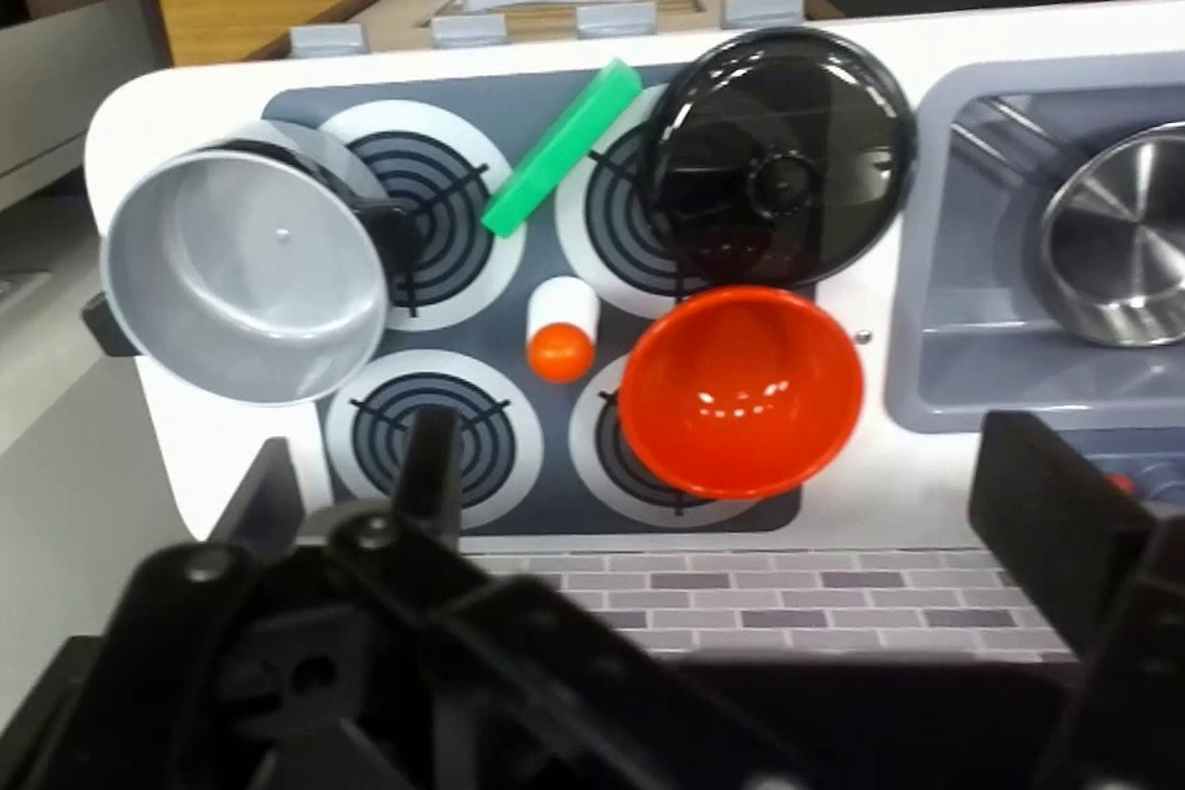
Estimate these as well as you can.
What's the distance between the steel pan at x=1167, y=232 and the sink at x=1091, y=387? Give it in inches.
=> approx 3.5 inches
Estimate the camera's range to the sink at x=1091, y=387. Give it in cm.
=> Somewhere near 50.0 centimeters.
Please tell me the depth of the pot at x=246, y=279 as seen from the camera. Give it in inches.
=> It's roughly 19.1 inches from the lens.
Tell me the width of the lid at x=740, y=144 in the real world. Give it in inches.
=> 4.8 inches, roughly.
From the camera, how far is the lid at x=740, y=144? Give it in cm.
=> The camera is 42.2 centimeters from the lid at x=740, y=144.
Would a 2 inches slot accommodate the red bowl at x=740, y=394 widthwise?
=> no
